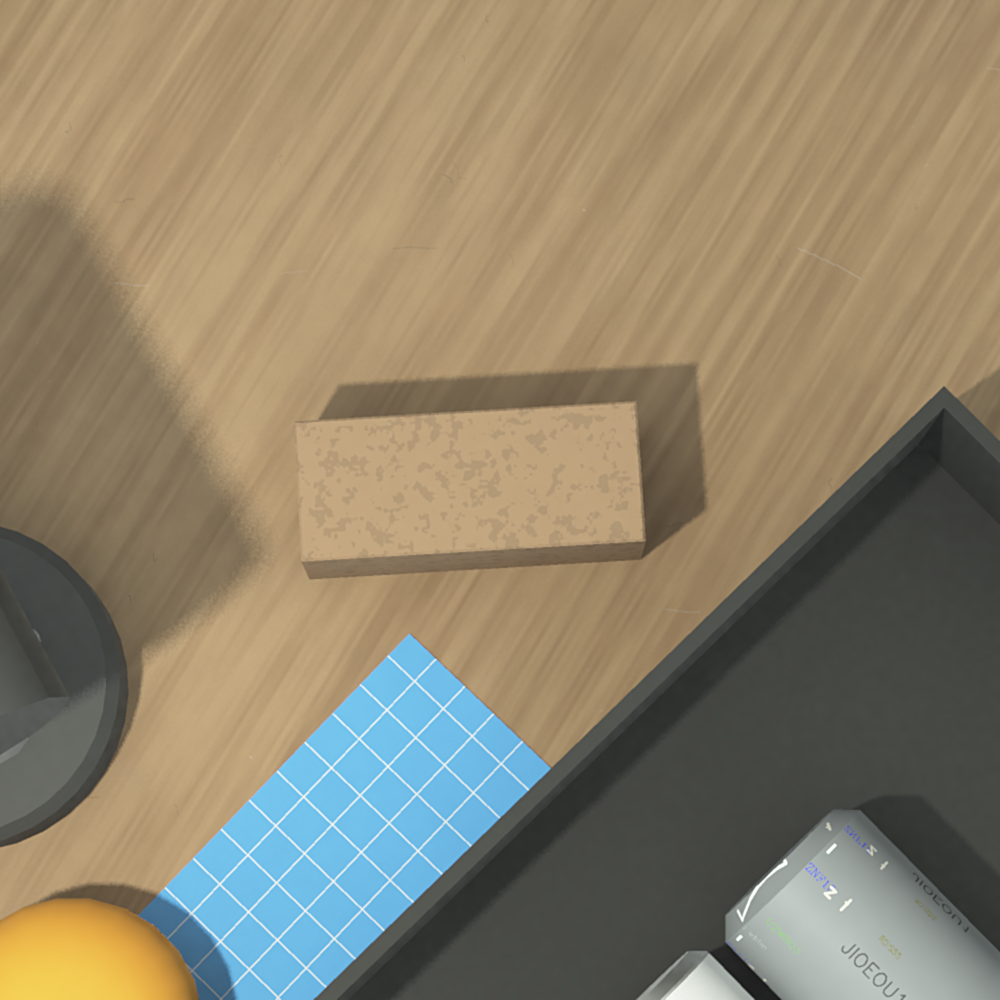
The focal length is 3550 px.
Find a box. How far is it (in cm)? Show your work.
Position in the image: (469, 490)
Edge pixels: (298, 500), (641, 480)
Span in pixels = √((641 - 298)² + (500 - 480)²) = 344 px
Real span ≈ 11.1 cm
Depth = focal length × real span / span in pixels = 3550 × 11.1 / 344 = 114.5 cm
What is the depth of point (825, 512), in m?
1.13
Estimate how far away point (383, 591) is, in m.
1.20
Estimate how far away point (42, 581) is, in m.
1.17
